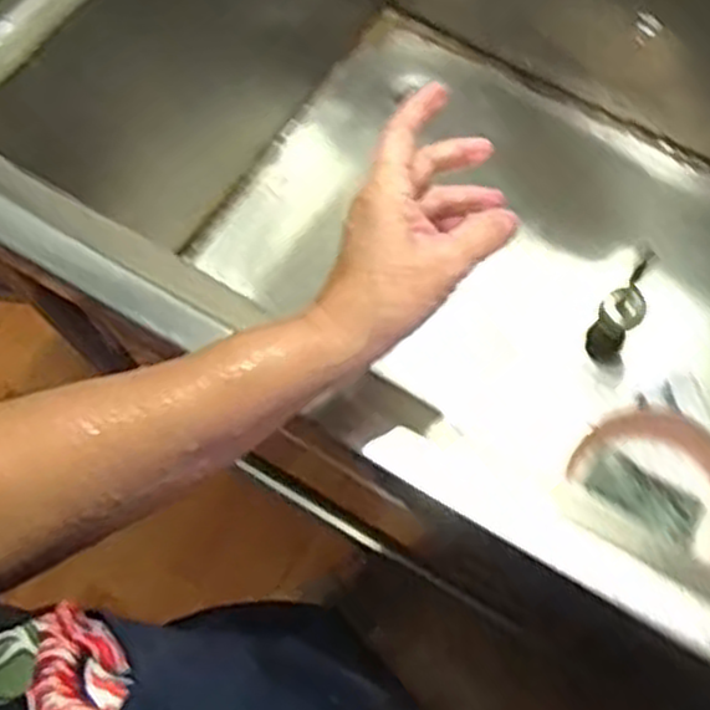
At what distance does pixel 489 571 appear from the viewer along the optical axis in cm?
122.7

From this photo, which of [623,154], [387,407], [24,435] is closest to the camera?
[24,435]

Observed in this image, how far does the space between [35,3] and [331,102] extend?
1.422 ft

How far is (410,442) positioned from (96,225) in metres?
0.247

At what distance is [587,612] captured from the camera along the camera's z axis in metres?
1.193

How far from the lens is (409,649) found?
127.2 cm

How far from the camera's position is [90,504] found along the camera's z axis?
432mm

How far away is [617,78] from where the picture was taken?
1057 mm

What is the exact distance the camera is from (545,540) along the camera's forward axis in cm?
50.7

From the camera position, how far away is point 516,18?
106.2cm

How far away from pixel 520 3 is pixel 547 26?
4.5 centimetres

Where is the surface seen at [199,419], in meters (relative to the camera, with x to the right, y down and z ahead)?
(-0.069, 0.028, 0.442)

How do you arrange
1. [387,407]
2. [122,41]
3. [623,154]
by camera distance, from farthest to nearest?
1. [623,154]
2. [122,41]
3. [387,407]

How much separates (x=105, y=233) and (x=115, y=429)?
21.5 cm

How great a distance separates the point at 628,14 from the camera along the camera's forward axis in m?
1.001

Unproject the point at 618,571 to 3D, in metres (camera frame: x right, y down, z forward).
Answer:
(0.142, 0.115, 0.497)

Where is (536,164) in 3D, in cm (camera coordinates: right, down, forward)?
(20.6, -21.6, 101.5)

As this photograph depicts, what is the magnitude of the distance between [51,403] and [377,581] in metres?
0.901

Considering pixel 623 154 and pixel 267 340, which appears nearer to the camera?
pixel 267 340

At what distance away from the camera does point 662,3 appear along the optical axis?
963 millimetres

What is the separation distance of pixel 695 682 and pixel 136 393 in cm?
95.3

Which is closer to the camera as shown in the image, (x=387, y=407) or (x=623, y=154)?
(x=387, y=407)
